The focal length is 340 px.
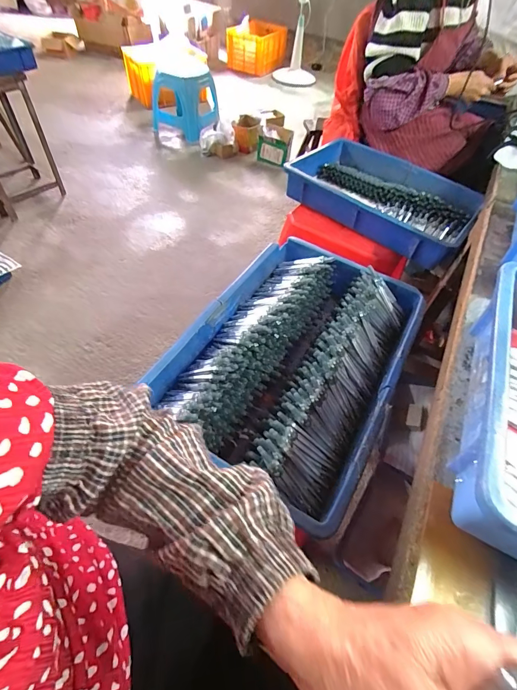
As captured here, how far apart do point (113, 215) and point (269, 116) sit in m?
1.239

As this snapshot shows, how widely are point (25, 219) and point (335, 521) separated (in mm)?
1728

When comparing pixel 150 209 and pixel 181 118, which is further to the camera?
pixel 181 118

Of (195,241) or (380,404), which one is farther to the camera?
(195,241)

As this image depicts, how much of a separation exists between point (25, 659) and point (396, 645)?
206 mm

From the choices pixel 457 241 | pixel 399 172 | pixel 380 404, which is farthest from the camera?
pixel 399 172

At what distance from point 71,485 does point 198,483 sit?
9.1cm

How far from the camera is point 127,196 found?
1.681 m

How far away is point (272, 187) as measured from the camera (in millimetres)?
1798

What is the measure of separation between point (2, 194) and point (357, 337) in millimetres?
1655

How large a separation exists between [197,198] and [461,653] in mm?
1767

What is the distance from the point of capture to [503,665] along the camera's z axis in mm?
155

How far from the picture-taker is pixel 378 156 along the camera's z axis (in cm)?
89.7

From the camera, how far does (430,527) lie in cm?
27.8

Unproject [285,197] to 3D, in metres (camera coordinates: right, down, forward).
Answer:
(0.130, -0.721, 1.685)

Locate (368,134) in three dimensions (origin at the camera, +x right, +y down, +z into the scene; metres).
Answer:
(0.325, -0.622, 1.020)

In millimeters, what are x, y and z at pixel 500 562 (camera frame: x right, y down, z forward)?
(183, 165, 261)

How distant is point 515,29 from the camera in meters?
1.460

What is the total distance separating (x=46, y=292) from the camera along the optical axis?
4.080 ft

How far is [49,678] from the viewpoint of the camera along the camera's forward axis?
0.214 metres

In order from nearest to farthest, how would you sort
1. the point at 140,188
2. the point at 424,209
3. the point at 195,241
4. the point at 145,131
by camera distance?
the point at 424,209, the point at 195,241, the point at 140,188, the point at 145,131

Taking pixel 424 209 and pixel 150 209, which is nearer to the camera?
pixel 424 209

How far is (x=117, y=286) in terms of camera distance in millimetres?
1288
